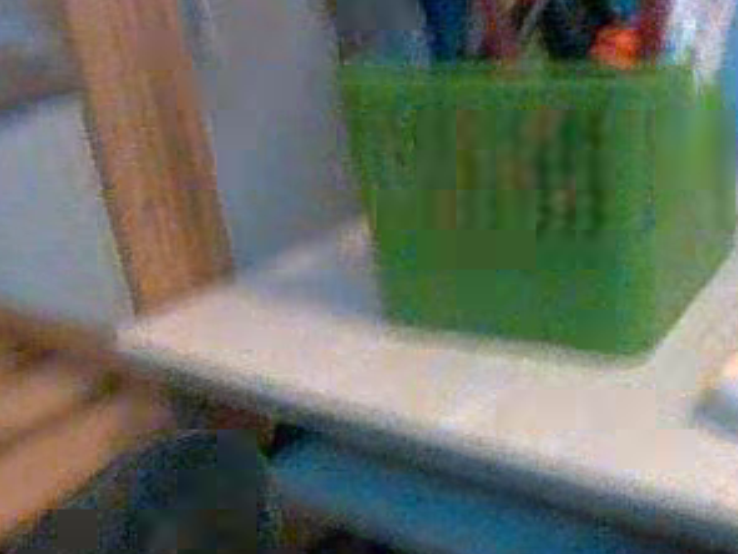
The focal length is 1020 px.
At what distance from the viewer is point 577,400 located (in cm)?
38.3

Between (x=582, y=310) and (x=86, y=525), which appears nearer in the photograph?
(x=86, y=525)

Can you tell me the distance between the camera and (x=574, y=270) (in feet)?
1.38

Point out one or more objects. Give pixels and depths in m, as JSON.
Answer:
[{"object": "green pen basket", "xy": [532, 190], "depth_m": 0.420}]

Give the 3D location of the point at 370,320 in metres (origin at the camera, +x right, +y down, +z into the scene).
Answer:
(0.001, 0.022, 0.488)

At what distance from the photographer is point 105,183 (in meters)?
0.53

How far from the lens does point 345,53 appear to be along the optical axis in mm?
446

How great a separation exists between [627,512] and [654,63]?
0.18m

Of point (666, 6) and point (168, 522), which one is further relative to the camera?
point (666, 6)

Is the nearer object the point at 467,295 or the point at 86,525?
the point at 86,525

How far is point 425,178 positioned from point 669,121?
0.352 ft

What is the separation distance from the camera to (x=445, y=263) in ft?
1.50

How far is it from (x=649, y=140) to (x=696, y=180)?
0.07 m

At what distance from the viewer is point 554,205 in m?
0.42

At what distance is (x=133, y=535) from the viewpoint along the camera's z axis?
2.94 inches

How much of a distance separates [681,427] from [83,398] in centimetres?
38.5

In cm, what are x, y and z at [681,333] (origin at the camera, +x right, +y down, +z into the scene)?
(13.5, 2.4, 42.3)

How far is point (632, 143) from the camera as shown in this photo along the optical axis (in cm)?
39.4
